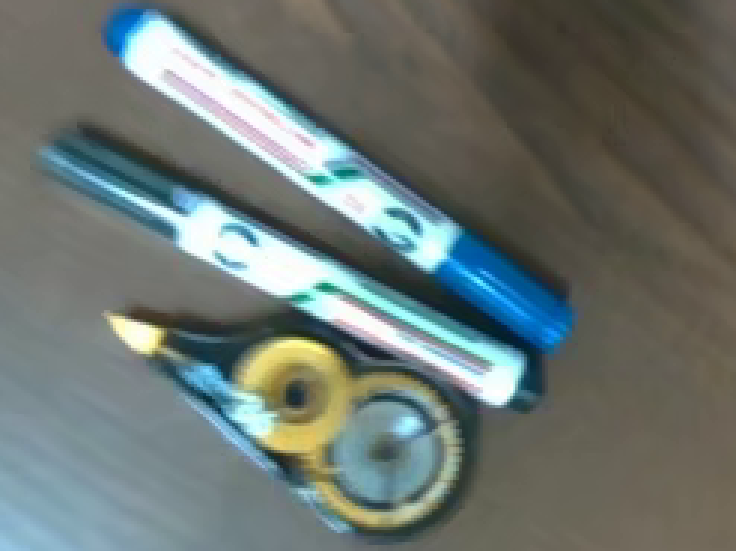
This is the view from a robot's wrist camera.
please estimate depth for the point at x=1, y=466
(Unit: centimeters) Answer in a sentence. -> The distance between the lens and the point at x=1, y=466 is 24 centimeters.
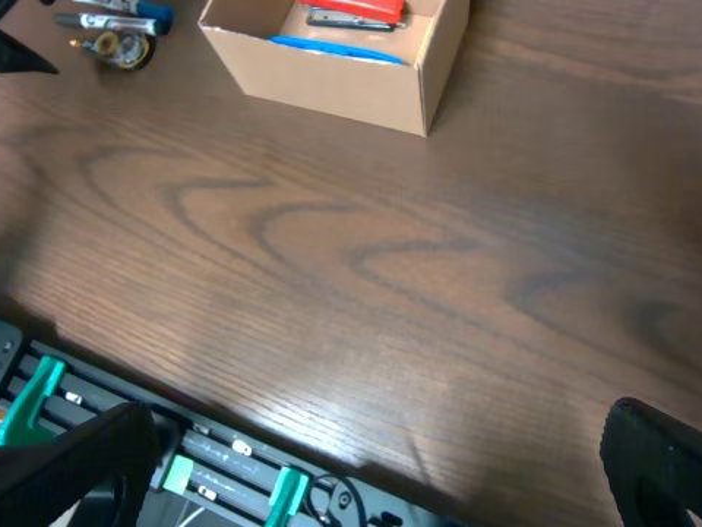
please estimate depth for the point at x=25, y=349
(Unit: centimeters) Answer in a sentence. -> The distance between the lens and the point at x=25, y=349 is 43 centimeters.
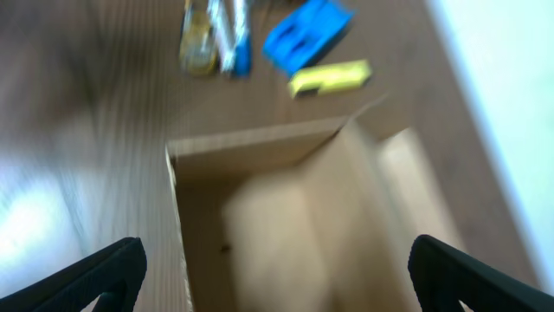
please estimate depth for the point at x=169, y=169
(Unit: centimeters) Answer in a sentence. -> The distance between the lens and the point at x=169, y=169 is 26 centimeters.
